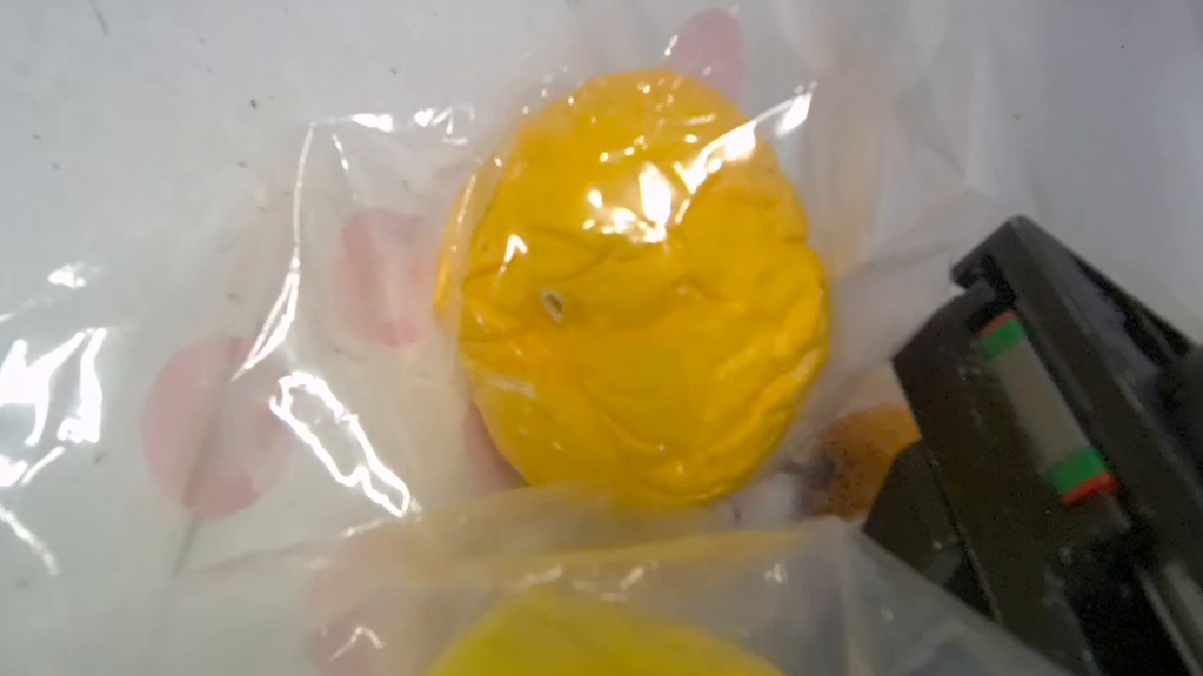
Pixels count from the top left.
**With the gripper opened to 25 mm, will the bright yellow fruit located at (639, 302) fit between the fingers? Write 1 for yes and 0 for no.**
0

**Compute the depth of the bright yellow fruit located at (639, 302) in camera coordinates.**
128 mm

